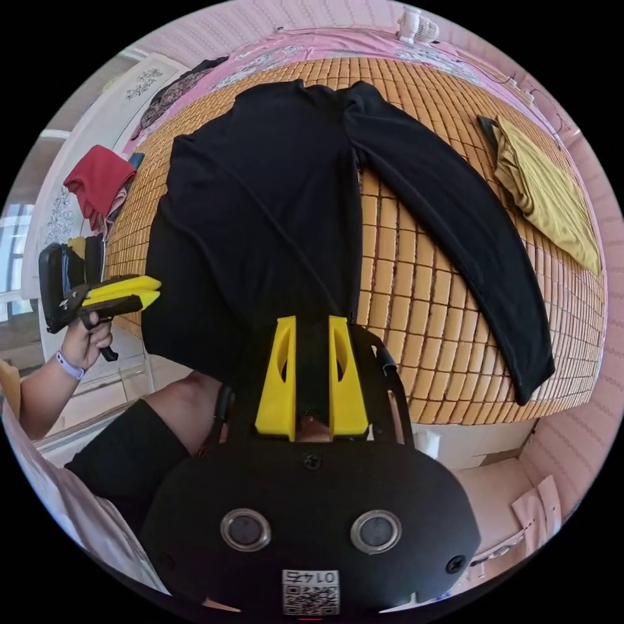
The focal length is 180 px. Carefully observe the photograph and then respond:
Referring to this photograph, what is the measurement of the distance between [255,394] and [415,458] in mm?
63

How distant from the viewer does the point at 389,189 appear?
0.178 m

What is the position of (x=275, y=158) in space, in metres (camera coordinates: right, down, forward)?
(-0.054, -0.232, 0.204)

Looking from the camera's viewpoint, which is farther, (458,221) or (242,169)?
(242,169)

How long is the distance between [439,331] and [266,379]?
7.80 inches

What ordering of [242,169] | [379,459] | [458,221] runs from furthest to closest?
[242,169] > [458,221] > [379,459]

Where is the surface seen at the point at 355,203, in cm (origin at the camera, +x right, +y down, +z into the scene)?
(4.9, -13.1, 18.4)

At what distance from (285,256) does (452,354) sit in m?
0.235

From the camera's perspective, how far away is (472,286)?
6.35 inches

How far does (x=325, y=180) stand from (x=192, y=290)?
24.9 centimetres

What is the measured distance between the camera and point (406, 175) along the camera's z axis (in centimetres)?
16.6

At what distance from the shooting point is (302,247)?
206mm

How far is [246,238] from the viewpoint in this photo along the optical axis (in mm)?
223

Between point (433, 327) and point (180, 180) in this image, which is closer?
point (433, 327)

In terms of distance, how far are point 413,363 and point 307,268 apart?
0.548ft

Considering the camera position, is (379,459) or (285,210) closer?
(379,459)

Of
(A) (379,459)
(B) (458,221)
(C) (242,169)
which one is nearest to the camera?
(A) (379,459)

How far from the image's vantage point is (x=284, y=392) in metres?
0.070

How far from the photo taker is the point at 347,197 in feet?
0.609

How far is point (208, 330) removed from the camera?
24.8 centimetres

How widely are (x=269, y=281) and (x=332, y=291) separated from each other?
79 mm

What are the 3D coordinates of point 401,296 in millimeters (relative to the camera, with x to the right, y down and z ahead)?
(100, -23, 190)

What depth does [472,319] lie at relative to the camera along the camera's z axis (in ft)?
0.551
